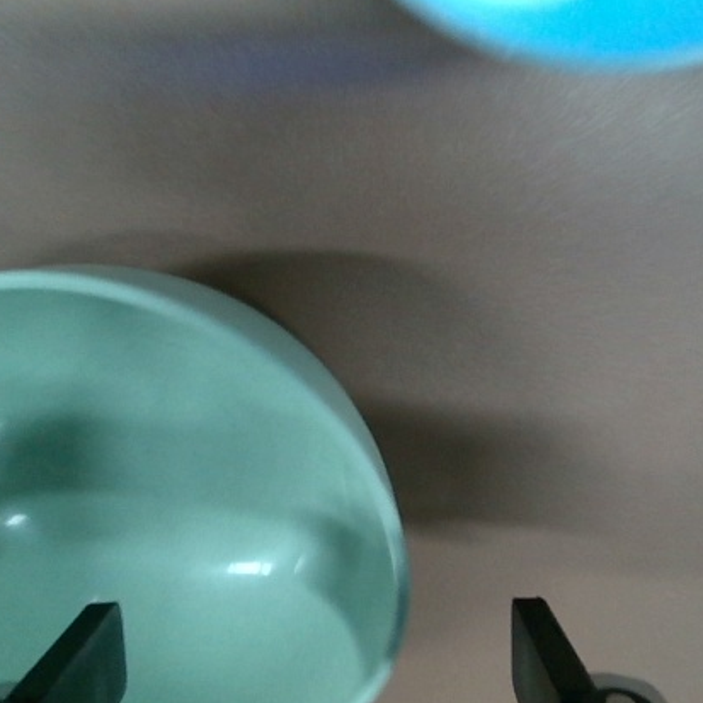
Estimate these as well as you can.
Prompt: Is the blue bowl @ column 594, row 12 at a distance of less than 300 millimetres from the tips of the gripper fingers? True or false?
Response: True.

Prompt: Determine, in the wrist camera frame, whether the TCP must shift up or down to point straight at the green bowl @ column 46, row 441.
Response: up

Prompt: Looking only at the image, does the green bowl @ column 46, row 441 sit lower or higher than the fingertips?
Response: Higher.

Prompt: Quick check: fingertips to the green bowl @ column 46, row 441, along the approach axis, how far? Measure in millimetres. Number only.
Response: 26

